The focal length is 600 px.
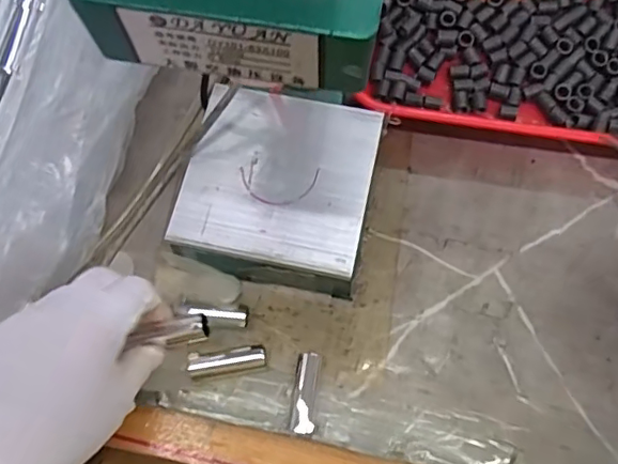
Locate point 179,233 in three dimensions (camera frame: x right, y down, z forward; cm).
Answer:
(-8.1, 0.1, 37.6)

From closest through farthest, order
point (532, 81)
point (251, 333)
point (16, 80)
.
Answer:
point (16, 80)
point (251, 333)
point (532, 81)

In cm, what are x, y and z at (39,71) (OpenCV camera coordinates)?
(-16.2, -9.6, 36.0)

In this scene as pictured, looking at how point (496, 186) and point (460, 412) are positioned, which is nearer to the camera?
point (460, 412)

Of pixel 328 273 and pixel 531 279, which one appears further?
pixel 531 279

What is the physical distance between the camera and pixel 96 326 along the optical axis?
315 mm

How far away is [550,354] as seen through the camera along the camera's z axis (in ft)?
1.327

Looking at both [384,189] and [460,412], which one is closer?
[460,412]

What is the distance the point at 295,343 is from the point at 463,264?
131mm

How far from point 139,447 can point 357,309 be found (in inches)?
6.46

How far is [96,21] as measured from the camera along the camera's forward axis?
201mm

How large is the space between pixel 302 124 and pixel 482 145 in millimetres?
147

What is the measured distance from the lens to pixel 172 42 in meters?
0.200

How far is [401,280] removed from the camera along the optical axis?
0.422m

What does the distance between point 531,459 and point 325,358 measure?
0.473 feet

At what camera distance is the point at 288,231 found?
0.381 meters

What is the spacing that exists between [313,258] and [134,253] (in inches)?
5.25

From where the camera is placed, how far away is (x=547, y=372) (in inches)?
15.73

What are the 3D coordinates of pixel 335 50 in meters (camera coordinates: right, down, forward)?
(0.008, -0.058, 0.191)

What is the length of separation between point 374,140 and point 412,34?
0.115m

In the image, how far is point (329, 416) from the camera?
1.278 feet

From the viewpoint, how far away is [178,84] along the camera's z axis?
48.3 centimetres

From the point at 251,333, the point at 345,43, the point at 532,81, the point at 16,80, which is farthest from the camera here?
the point at 532,81
